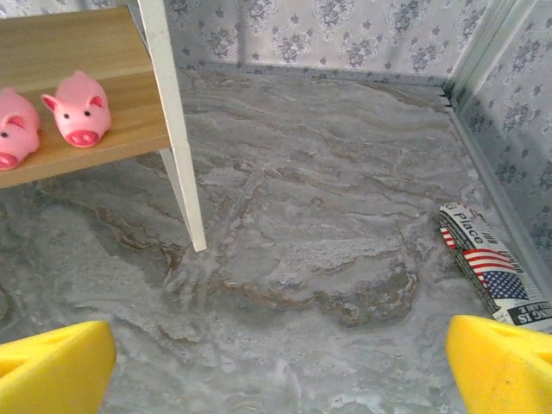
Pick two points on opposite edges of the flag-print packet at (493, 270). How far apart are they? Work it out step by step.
Actual size ≈ 5.1 cm
Edges: (474, 285), (513, 257)
Size in the image = √((513 − 474)² + (285 − 257)²) = 48 px
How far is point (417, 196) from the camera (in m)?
0.43
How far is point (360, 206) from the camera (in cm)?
41.1
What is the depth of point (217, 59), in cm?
57.1
